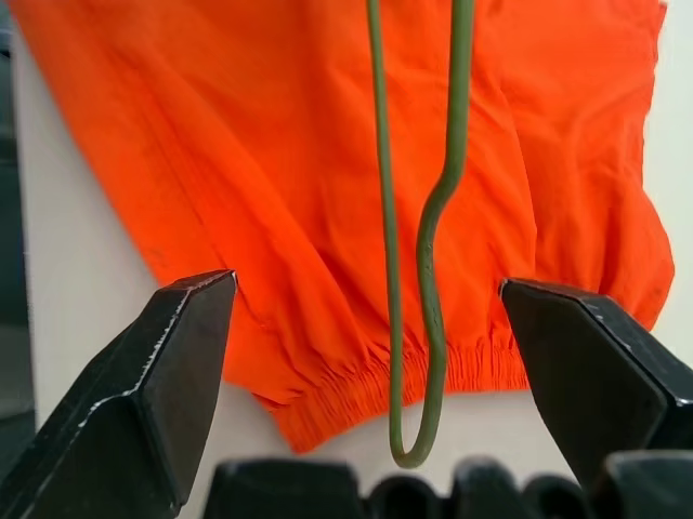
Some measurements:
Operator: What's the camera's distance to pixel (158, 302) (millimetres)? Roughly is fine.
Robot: 73
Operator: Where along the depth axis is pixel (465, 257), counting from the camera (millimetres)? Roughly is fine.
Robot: 232
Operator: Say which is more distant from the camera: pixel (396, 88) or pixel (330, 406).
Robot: pixel (396, 88)
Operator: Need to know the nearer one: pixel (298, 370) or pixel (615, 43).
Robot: pixel (298, 370)
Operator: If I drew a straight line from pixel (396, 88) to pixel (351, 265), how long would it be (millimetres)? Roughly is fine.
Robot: 105
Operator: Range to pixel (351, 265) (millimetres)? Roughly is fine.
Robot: 212
